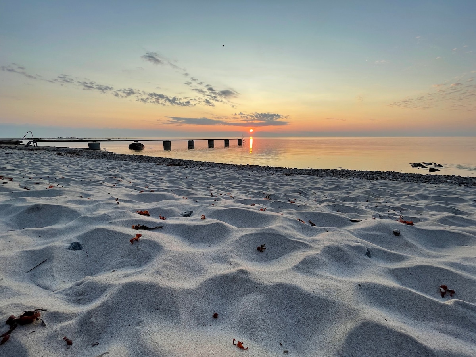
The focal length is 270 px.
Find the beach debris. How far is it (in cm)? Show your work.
Pixel: (144, 227)
Opposite edges: (132, 226), (161, 227)
Size in the image = sqrt((161 - 132)^2 + (227 - 226)^2) = 29 px
Real size: about 12.0 cm
Distance = focal length * real size / size in the image = 270 * 12.0 / 29 = 111.7 cm
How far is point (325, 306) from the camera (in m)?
0.936
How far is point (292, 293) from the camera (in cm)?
95.5
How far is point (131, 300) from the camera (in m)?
0.934
